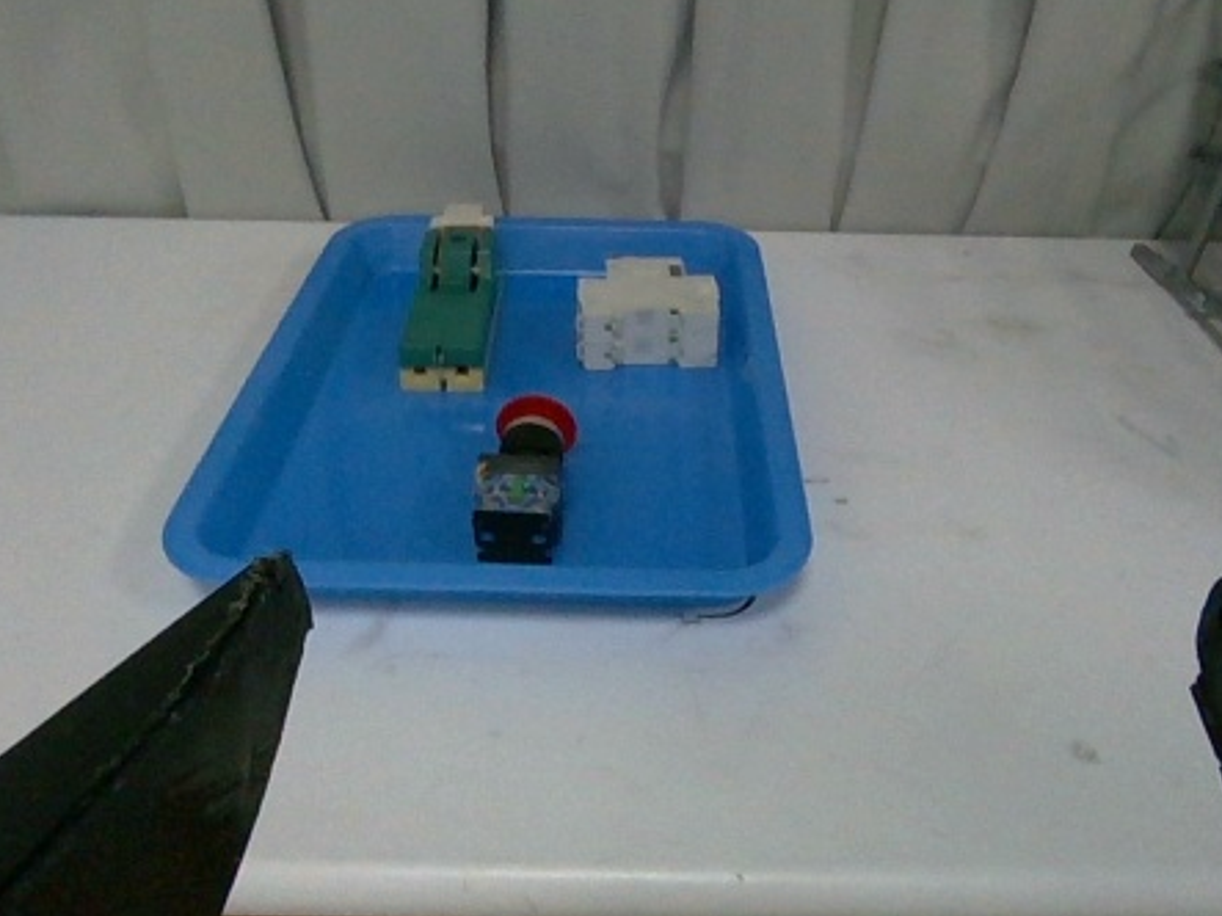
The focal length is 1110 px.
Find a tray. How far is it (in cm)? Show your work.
Location: (307, 517)
Edge pixels: (239, 398), (793, 425)
Size in pixels = √((793 − 239)² + (425 − 398)²) = 555 px
Real size ≈ 26.5 cm
Distance = focal length × real size ÷ size in pixels = 1110 × 26.5 ÷ 555 = 53.0 cm
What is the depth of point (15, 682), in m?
0.42
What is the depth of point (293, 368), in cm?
56.8
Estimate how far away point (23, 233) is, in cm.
75.7
